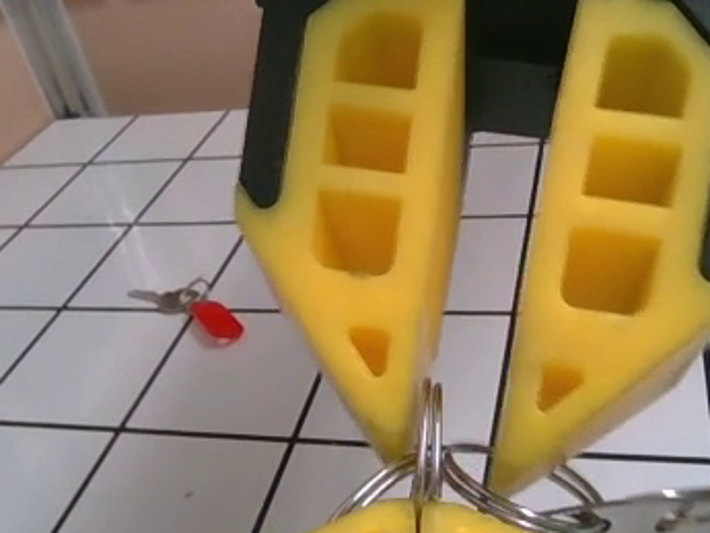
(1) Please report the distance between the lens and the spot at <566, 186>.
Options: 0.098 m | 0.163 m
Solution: 0.098 m
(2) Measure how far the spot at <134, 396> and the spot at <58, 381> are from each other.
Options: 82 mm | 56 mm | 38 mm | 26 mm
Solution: 56 mm
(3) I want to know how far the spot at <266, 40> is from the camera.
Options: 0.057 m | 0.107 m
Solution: 0.107 m
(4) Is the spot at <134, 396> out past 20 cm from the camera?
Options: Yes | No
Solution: Yes
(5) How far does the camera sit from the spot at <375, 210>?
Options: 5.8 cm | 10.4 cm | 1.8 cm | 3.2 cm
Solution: 10.4 cm
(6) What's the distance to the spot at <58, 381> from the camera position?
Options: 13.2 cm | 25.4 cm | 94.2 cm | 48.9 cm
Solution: 48.9 cm
